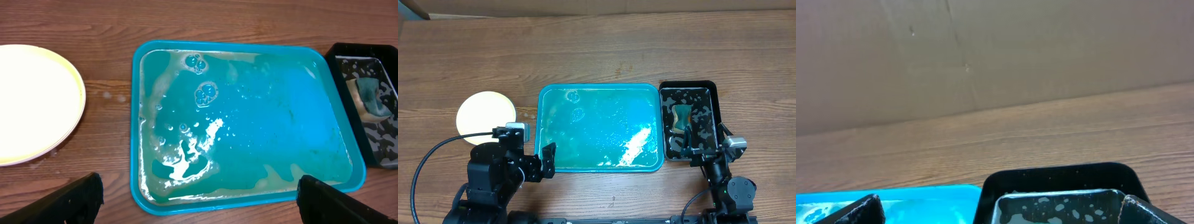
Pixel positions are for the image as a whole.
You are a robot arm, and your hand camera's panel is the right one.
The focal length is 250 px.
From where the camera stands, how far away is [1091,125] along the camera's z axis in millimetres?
476

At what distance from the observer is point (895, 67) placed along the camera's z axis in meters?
0.636

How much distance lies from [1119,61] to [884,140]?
0.590 metres

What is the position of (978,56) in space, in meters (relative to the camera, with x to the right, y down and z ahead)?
(-0.039, -0.132, 0.592)

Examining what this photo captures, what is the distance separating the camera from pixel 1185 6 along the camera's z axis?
0.485 meters

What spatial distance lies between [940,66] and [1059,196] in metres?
0.431

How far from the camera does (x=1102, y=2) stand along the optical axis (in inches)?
19.80

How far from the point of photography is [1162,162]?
0.345 metres

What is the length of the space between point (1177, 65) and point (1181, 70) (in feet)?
0.050

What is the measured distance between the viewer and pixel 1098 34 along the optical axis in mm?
533

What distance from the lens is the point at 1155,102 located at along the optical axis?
19.83 inches

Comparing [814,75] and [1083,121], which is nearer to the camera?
[1083,121]

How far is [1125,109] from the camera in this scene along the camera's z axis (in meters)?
0.502

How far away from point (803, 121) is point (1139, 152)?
0.910 meters

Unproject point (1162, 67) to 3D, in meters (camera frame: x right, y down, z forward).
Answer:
(0.375, -0.099, 0.545)

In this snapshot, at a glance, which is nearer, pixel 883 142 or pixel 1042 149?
pixel 1042 149

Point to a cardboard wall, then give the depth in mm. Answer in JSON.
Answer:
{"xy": [1002, 43], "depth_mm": 571}
